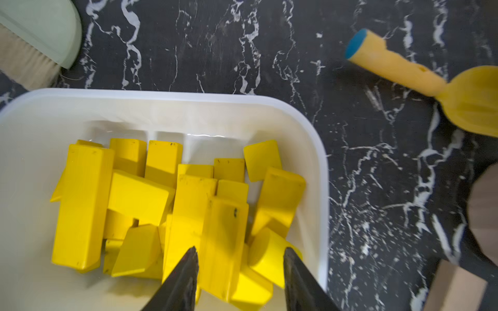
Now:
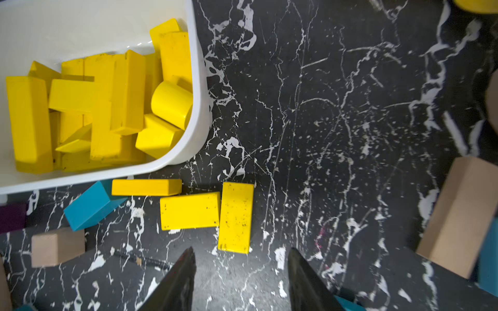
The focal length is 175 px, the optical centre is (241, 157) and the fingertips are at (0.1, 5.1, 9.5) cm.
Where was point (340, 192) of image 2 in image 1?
[342, 292]
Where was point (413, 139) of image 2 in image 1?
[407, 240]
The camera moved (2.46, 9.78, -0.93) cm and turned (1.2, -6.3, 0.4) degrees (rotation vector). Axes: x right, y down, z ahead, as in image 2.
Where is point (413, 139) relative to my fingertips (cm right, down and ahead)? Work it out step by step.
In image 1: (407, 240)
Lens distortion: small
With the camera's turn undone = (407, 240) rotated by (-1.2, 6.3, -0.4) degrees = (451, 254)
Parallax in y = 254 - 139 = 115 px
Pixels from centre = 254 - 157 = 97 px
Depth = (focal length * move down - pixels from centre * move ahead) / parallax = (175 * 9.78 - 97 * (-0.93)) / 115 = (1711.5 - (-90.21)) / 115 = 1801.71 / 115 = 15.7 cm
Right of the camera = (x - centre x) * depth / focal length = (413 - 241) * 15.7 / 175 = 15.4 cm
Down from the camera = (y - centre y) * depth / focal length = (139 - 157) * 15.7 / 175 = -1.6 cm
Offset = (right, down, depth) - fingertips = (15.4, -1.6, 15.7) - (0.1, 5.1, 9.5) = (15.3, -6.7, 6.2) cm
Would the fingertips close on that exact spot? no
